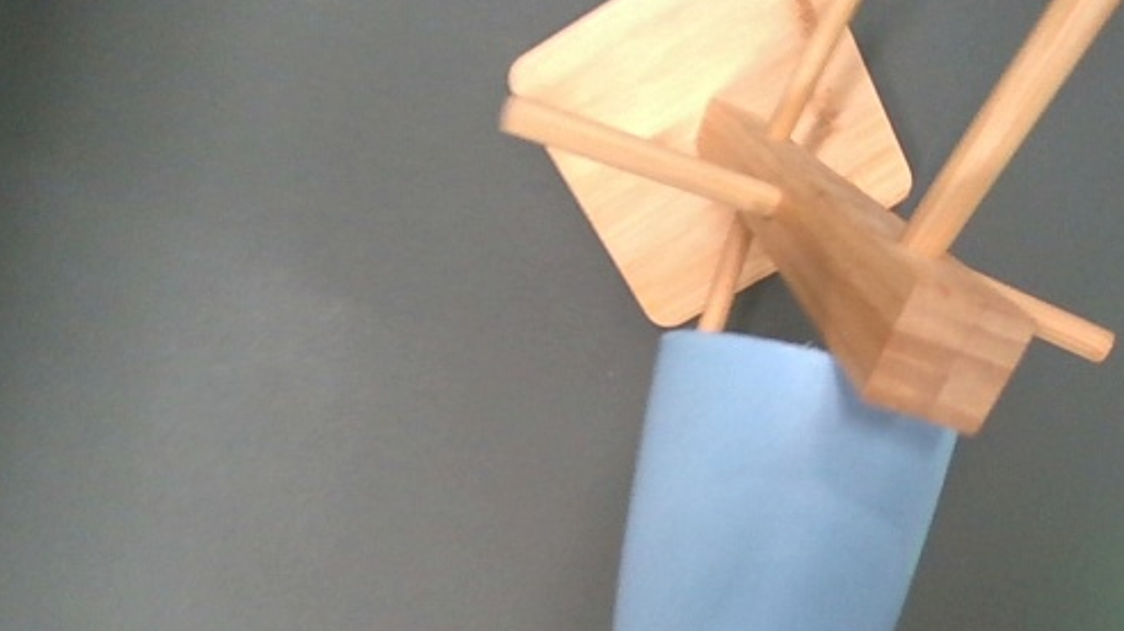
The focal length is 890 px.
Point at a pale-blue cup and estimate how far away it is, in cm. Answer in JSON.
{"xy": [784, 497], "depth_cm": 19.6}
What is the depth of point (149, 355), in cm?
51.0
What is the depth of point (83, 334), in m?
0.50
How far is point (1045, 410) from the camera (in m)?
0.54
